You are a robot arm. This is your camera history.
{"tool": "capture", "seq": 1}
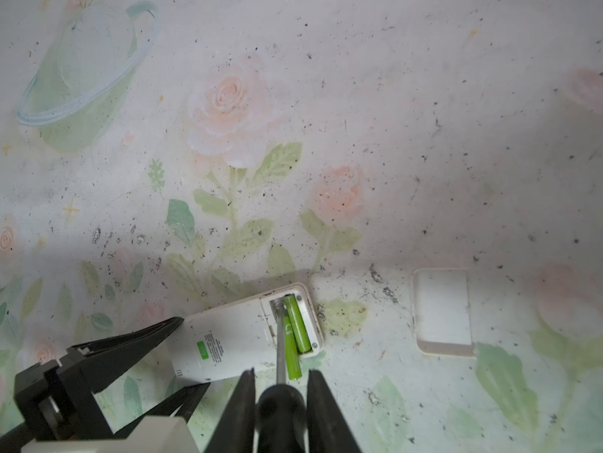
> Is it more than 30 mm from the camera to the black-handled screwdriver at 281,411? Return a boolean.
True
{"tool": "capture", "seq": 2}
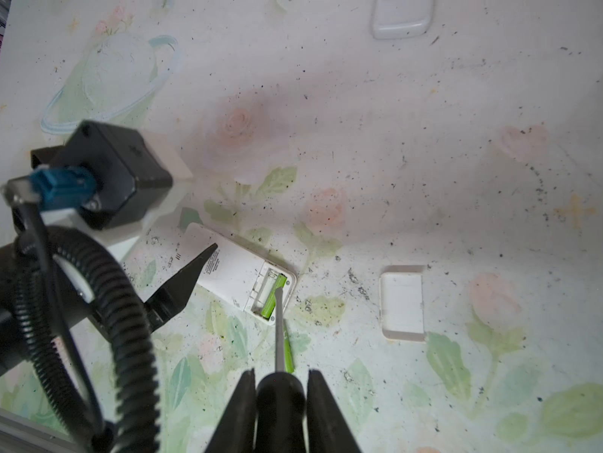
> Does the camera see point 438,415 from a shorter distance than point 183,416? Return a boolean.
True
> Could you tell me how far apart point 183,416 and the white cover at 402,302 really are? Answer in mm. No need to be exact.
258
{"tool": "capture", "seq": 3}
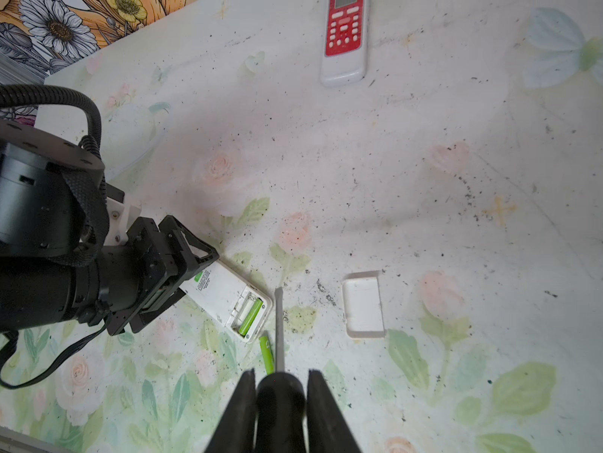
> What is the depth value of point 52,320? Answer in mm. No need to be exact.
156
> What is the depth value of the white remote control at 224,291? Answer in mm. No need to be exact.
293
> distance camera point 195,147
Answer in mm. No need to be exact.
387
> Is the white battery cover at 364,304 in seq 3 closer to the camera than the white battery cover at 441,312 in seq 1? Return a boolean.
False
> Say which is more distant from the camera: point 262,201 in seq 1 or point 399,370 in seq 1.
point 262,201 in seq 1
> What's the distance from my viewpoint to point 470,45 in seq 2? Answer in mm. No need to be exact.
265
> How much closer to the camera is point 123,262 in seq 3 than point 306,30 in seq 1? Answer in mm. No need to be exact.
43
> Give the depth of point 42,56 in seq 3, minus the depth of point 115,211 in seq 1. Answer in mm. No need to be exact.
269
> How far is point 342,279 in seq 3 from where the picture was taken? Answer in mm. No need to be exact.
275
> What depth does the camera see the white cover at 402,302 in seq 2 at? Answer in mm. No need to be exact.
234
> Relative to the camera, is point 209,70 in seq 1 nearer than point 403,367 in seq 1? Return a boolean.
False
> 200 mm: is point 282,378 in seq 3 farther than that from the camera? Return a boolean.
False
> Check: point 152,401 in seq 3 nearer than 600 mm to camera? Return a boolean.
True
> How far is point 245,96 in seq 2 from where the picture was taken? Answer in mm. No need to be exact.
314
